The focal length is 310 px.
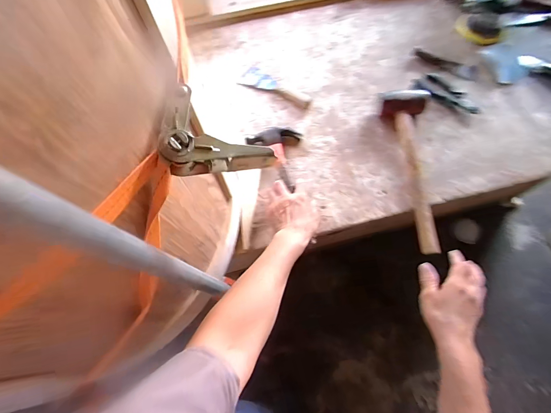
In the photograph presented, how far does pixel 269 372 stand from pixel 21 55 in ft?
4.126

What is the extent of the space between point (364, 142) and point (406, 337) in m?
0.885

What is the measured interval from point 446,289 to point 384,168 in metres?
0.300

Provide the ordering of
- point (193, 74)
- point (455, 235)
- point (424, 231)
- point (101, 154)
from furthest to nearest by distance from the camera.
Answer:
point (455, 235)
point (193, 74)
point (424, 231)
point (101, 154)

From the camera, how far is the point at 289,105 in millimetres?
755

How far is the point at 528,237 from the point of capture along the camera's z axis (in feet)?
4.864

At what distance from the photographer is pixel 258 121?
754 mm

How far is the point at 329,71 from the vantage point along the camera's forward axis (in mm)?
772

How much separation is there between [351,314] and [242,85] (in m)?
1.000

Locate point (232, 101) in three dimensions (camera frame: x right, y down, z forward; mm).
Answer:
(-108, -264, 784)

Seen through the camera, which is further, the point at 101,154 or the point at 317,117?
the point at 317,117

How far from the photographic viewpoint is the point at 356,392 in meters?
1.233

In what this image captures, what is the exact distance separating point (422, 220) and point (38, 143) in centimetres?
60.9

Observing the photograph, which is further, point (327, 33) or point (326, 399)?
point (326, 399)

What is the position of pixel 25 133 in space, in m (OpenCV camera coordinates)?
(-0.139, -0.040, 0.173)

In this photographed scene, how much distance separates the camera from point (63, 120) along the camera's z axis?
19.0 centimetres

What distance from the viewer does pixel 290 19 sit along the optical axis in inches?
33.48

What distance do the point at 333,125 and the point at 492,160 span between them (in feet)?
1.136

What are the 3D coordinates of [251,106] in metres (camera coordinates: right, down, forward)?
(-0.060, -0.249, 0.776)

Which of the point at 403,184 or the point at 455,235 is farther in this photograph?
the point at 455,235

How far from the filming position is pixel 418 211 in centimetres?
63.1

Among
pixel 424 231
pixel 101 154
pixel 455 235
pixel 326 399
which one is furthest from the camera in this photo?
pixel 455 235

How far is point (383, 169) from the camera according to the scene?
687 millimetres
